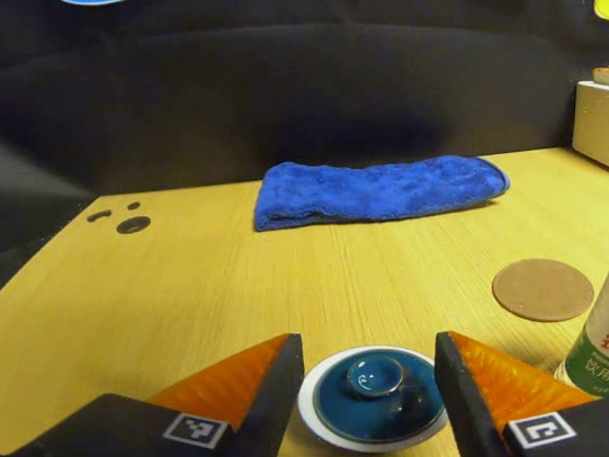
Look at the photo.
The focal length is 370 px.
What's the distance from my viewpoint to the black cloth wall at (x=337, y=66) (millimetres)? 455 millimetres.
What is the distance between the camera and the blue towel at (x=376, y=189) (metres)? 0.501 metres.
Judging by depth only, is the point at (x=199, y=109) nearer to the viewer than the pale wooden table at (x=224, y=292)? No.
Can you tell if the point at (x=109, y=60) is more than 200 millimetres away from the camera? Yes.
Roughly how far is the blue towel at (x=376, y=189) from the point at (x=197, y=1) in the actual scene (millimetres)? 395 millimetres.
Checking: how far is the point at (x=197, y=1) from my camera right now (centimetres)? 37.0 centimetres.
